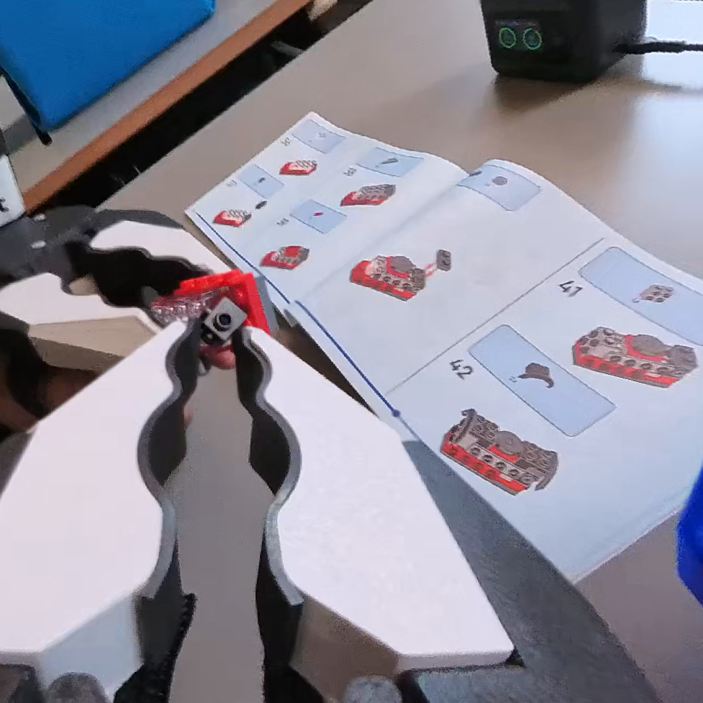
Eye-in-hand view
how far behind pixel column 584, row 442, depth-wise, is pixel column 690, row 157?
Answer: Something like 0.080 m.
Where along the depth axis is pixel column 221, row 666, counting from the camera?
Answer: The camera is 0.209 m from pixel column 221, row 666.
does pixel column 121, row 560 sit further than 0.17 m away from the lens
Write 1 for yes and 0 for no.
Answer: 0
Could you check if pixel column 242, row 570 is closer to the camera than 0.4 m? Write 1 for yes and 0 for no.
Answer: 1
